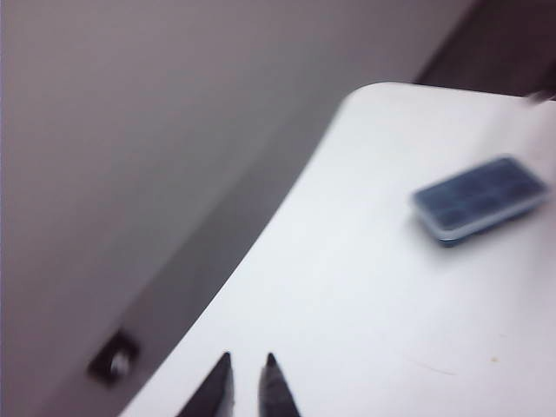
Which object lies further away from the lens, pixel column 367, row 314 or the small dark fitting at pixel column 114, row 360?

The small dark fitting at pixel column 114, row 360

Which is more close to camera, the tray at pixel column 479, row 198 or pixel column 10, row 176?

The tray at pixel column 479, row 198

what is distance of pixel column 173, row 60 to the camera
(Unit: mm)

Approx. 657 millimeters

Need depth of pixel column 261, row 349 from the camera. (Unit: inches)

Approx. 14.6 inches

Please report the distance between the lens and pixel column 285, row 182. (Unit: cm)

Approx. 103.5 centimeters

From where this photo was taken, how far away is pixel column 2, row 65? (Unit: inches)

Approx. 18.1 inches

